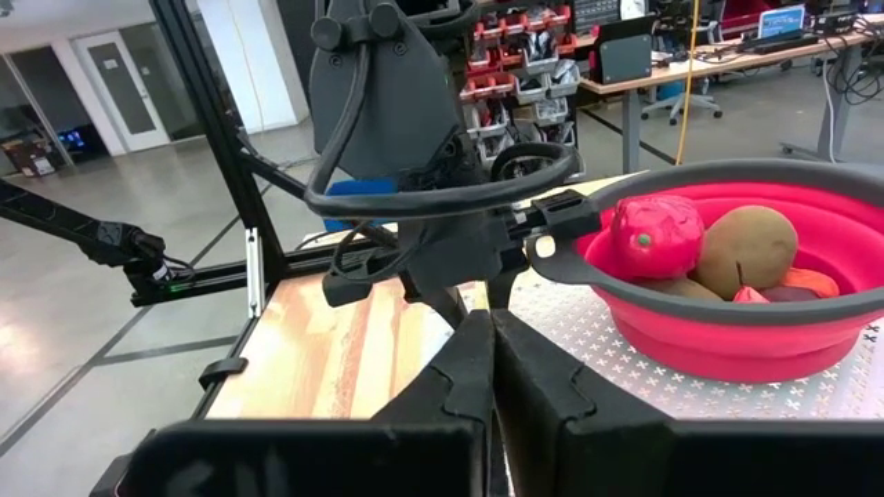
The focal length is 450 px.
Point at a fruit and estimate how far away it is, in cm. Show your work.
Pixel: (658, 227)
Endpoints: (657, 195), (657, 278)
Size in pixels = 278 - 195 = 83 px
Real size: about 5.2 cm
Distance from the camera = focal length * real size / size in pixels = 450 * 5.2 / 83 = 28.2 cm
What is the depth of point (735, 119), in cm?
362.3
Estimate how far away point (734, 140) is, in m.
3.24
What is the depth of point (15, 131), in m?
4.78
